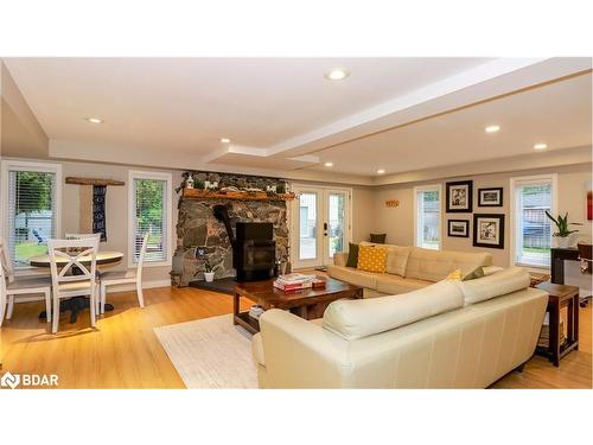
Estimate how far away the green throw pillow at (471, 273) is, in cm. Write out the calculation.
Endpoints: (462, 278), (484, 273)
Real span ≈ 17.8 cm
Span in pixels = √((484 − 462)² + (278 − 273)²) = 23 px
Focal length ≈ 320 px
Distance = focal length × real span ÷ span in pixels = 320 × 17.8 ÷ 23 = 247.7 cm
